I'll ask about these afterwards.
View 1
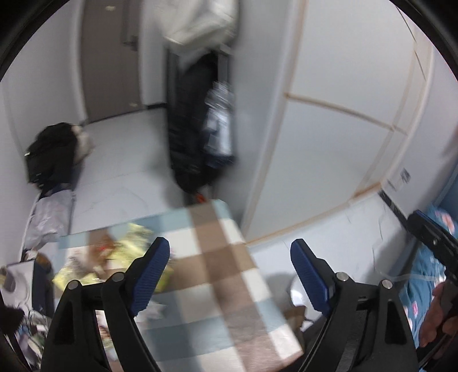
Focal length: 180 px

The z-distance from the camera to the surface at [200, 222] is 366mm.
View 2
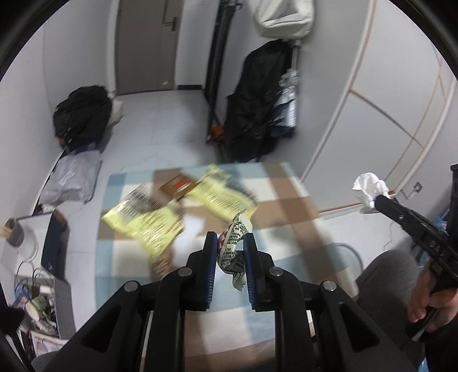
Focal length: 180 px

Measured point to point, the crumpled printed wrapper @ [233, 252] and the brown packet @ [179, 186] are 231mm apart.
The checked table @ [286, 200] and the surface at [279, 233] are 85mm apart.
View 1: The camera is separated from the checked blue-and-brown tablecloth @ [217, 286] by 277mm.
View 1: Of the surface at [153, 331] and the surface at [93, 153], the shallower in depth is the surface at [153, 331].
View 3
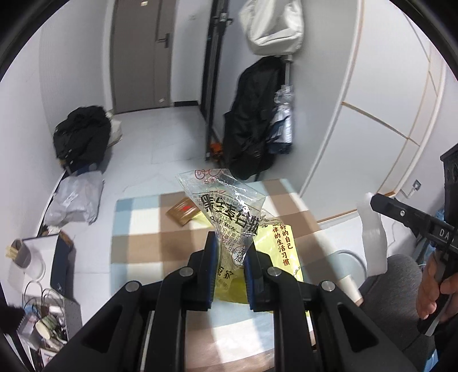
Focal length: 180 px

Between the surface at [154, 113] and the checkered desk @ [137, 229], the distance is 2042mm.
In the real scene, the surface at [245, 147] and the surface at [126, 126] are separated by 1603mm, point to point.
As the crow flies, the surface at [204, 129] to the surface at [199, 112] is 522mm.
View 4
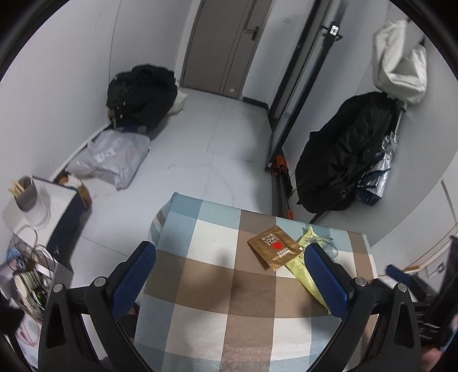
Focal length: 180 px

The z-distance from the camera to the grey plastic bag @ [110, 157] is 656mm.
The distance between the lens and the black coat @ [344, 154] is 389mm.
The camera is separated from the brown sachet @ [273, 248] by 233mm.
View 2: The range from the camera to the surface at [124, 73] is 1558mm.
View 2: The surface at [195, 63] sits 1780mm from the camera.
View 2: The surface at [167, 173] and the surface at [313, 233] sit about 318mm from each other.
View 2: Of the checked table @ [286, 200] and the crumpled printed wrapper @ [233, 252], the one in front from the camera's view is the crumpled printed wrapper.
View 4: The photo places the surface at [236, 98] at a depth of 2059mm.
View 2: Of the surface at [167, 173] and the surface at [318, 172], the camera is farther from the surface at [318, 172].
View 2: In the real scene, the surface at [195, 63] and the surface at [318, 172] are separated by 2169mm, point to point.
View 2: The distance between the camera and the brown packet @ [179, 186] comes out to 315mm.
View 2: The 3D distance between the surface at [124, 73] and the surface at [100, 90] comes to 1268mm.
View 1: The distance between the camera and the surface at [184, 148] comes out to 477mm.
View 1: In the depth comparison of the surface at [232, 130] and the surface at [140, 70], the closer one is the surface at [232, 130].
